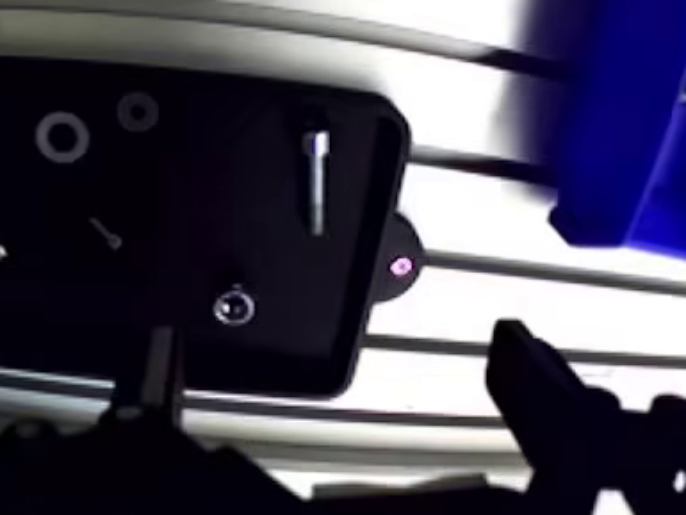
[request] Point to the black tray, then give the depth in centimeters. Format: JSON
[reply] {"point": [179, 157], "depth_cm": 28.1}
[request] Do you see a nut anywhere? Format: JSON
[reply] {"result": true}
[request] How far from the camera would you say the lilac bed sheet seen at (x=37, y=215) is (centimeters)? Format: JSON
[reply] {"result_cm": null}
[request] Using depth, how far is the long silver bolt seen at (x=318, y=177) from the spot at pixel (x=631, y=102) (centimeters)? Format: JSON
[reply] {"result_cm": 13.5}
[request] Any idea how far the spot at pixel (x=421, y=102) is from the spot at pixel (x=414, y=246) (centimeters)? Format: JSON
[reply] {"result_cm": 6.6}
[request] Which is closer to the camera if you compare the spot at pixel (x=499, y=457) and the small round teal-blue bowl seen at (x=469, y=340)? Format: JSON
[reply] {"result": null}
